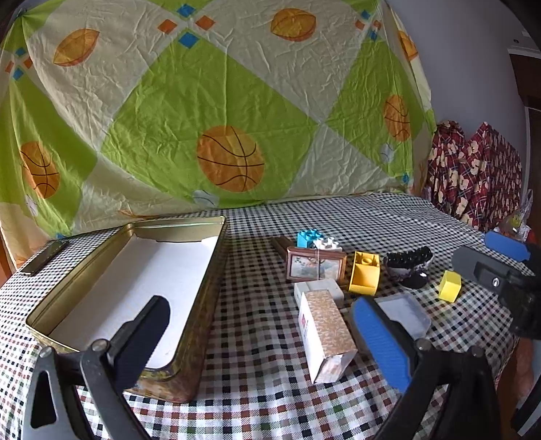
Operator: Compute the depth of the spot at pixel x=101, y=145 in camera coordinates. (in centimetres) Leave out the unit.
Robot: 38.2
Operator: Quick one: the spot at pixel x=435, y=224 or the spot at pixel x=385, y=340, which is farther out from the camera?
Robot: spot at pixel x=435, y=224
Operator: Give me the depth of the spot at pixel x=172, y=169. (in centimetres) Leave out the unit.
Robot: 45.7
Operator: Find the distance between the spot at pixel x=221, y=212 and the camera. (in centimetres) Leave out the unit.
Robot: 54.2
Operator: Need the farther of the spot at pixel x=178, y=244 and the spot at pixel x=386, y=264 from the camera.
Robot: spot at pixel x=178, y=244
